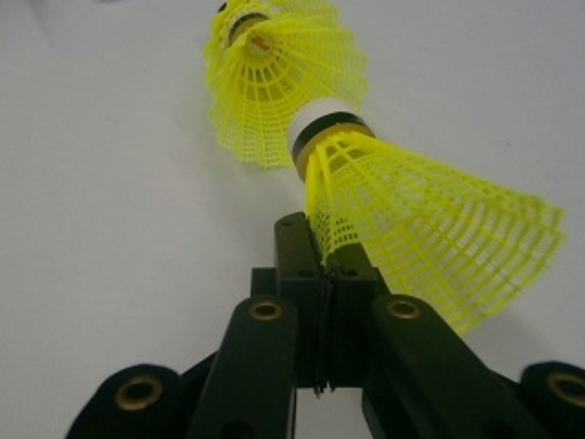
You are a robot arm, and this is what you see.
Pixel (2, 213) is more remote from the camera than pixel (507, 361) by 2.7 cm.
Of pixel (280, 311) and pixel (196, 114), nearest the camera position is pixel (280, 311).
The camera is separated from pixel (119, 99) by 20.3 cm.
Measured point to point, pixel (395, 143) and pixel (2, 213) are 17.7 cm apart.
